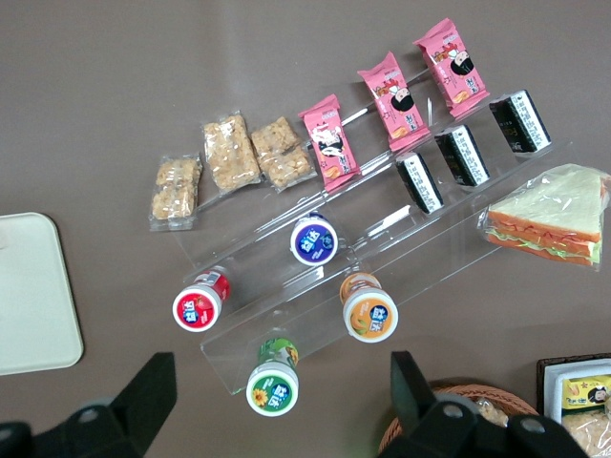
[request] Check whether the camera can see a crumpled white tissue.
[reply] no
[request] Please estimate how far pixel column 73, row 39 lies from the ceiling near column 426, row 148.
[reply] This photo doesn't show any ceiling.
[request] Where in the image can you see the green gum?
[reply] column 274, row 386
